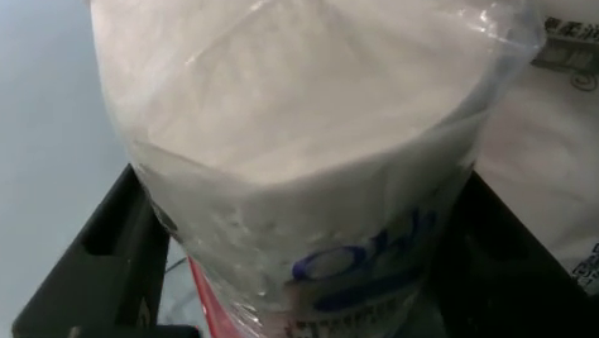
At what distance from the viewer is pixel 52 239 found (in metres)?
1.151

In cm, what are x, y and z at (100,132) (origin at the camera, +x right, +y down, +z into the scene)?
(-68.5, -12.6, 135.2)

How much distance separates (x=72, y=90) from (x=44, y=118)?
0.485 feet

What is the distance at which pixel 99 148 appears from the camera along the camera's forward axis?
4.341 feet

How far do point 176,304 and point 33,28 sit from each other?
136.2 centimetres

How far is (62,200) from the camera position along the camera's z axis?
3.992 ft

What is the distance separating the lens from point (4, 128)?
133.9 cm

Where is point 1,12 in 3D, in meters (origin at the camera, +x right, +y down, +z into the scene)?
(-1.323, -0.697, 1.664)

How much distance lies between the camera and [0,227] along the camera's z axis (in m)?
1.157

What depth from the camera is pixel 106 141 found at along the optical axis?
4.379 feet

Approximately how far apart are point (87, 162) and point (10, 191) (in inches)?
9.74

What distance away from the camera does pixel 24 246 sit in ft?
3.724

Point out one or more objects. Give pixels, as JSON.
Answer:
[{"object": "pack", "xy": [296, 122]}]

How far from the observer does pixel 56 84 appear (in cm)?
145.9
